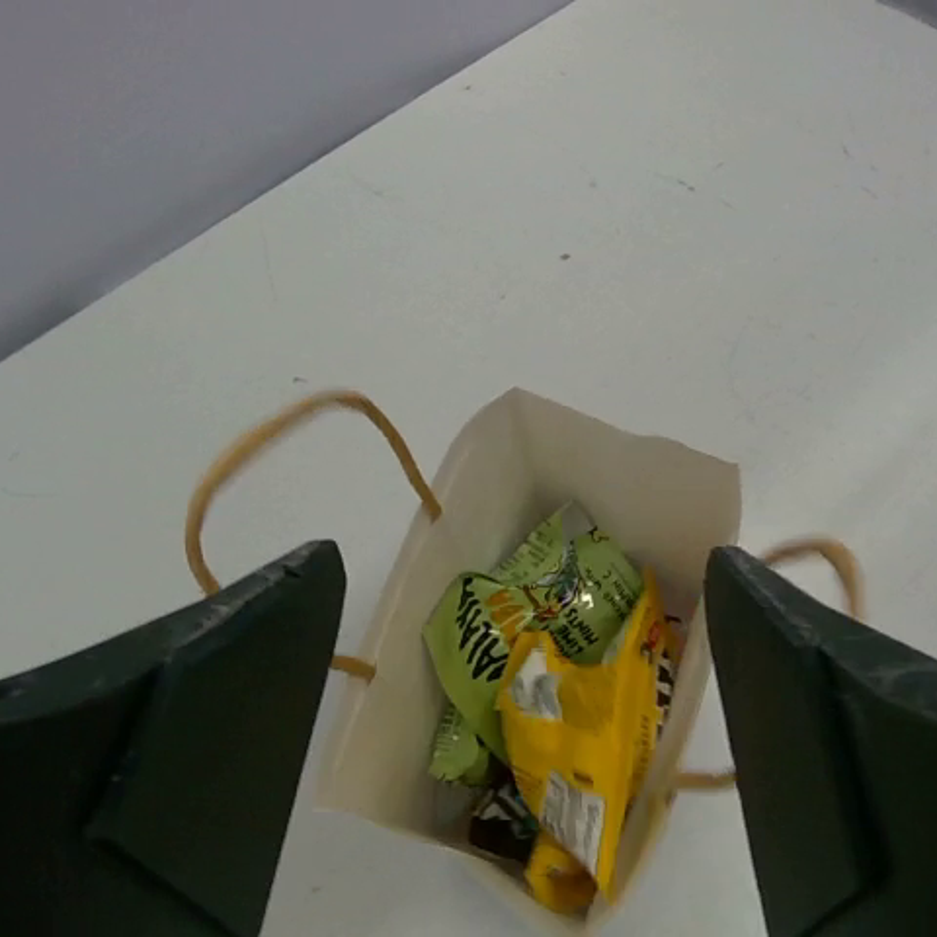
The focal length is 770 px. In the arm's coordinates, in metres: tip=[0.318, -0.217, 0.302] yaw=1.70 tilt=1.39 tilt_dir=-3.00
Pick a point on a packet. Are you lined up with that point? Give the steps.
Packet: pixel (569, 584)
Spot straight below the gripper: (574, 772)
Offset right in the image ≈ 0.003 m
Offset up in the image ≈ 0.049 m
Image right, in the arm's axes = (cos(yaw), sin(yaw)) = (cos(1.70), sin(1.70)) = (-0.129, 0.992)
Image up, in the arm's axes = (-sin(yaw), cos(yaw)) = (-0.992, -0.129)
Move = offset right · image right + offset up · image up = 0.003 · (-0.129, 0.992) + 0.049 · (-0.992, -0.129) = (-0.049, -0.003) m
Target = tip + move = (0.318, -0.217) + (-0.049, -0.003) = (0.269, -0.220) m
Length of the move = √((-0.049)² + (-0.003)²) = 0.049 m
Lined up (within 0.02 m)? 0.049 ≥ 0.02, so no
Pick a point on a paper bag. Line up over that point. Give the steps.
Paper bag: pixel (526, 457)
Spot straight below the gripper: (574, 772)
Offset right in the image ≈ -0.010 m
Offset up in the image ≈ 0.084 m
Image right, in the arm's axes = (cos(yaw), sin(yaw)) = (cos(1.70), sin(1.70)) = (-0.129, 0.992)
Image up, in the arm's axes = (-sin(yaw), cos(yaw)) = (-0.992, -0.129)
Move = offset right · image right + offset up · image up = -0.010 · (-0.129, 0.992) + 0.084 · (-0.992, -0.129) = (-0.082, -0.021) m
Target = tip + move = (0.318, -0.217) + (-0.082, -0.021) = (0.236, -0.238) m
Length of the move = √((-0.082)² + (-0.021)²) = 0.085 m
Lined up before the move (within 0.02 m)? 0.085 ≥ 0.02, so no
